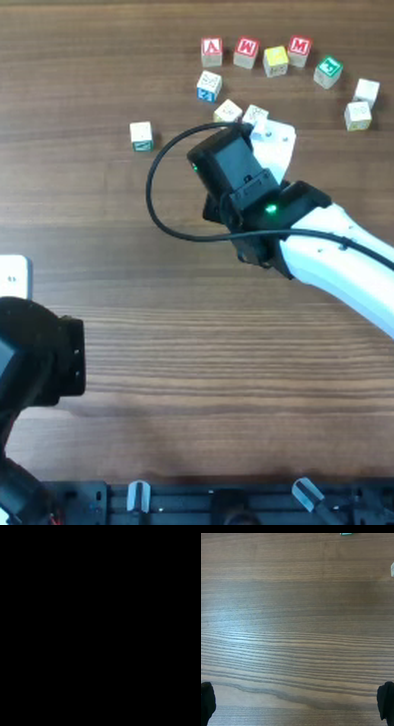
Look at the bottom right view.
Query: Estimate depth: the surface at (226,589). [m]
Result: Approximately 0.41 meters
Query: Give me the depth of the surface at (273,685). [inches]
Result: Approximately 14 inches
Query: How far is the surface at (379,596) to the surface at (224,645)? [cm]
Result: Approximately 35 centimeters
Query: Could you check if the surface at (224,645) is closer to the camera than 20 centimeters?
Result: No
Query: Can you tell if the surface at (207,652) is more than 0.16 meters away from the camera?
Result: Yes
